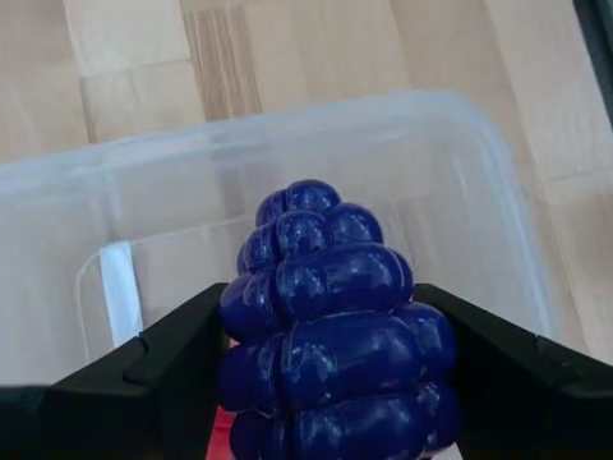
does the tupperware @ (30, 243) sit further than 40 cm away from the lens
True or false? False.
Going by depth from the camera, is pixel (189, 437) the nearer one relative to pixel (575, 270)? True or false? True.
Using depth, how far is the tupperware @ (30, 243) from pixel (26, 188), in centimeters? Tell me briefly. Roughly 5.5 cm.
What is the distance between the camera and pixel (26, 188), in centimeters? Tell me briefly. Depth: 11.1 cm.
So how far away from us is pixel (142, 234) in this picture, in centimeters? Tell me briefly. I'd say 16.1 cm.
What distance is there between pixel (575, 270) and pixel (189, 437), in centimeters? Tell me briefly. Best guess: 18.0 cm.
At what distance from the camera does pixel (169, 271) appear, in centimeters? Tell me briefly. Around 16.0 cm.
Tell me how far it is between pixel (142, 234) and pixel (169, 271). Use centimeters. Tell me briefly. Somewhere around 1.8 cm.
